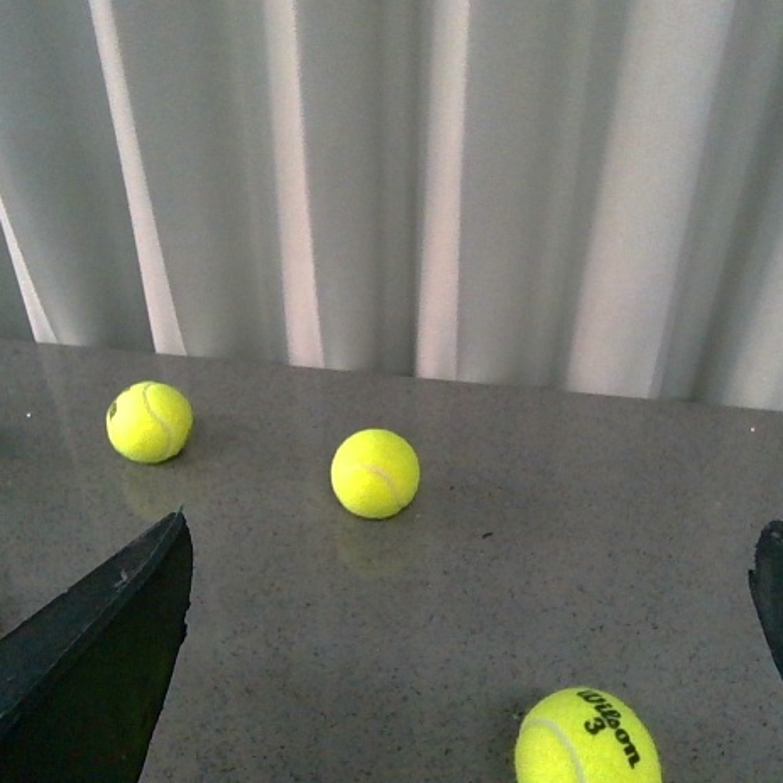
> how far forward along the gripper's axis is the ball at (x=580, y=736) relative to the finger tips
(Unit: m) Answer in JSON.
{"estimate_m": 0.104}
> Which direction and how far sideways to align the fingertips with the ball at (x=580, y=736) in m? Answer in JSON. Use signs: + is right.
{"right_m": 0.069}
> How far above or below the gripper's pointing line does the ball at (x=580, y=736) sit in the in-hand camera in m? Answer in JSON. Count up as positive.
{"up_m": -0.214}
